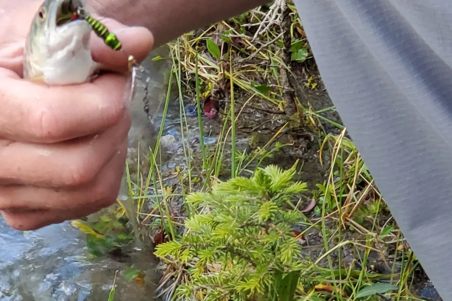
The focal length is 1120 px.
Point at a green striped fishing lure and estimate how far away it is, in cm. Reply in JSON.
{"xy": [102, 31], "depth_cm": 61.4}
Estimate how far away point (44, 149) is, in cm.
65.3
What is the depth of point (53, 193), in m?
0.681
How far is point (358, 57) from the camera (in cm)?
67.1
